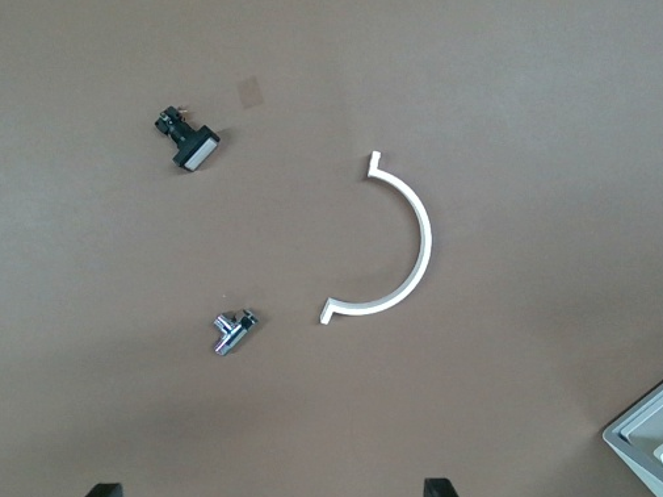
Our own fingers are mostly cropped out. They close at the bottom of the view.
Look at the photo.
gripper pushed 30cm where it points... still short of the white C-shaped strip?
Yes
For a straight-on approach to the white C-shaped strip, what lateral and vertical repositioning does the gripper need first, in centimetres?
right: 9.0 and up: 2.2
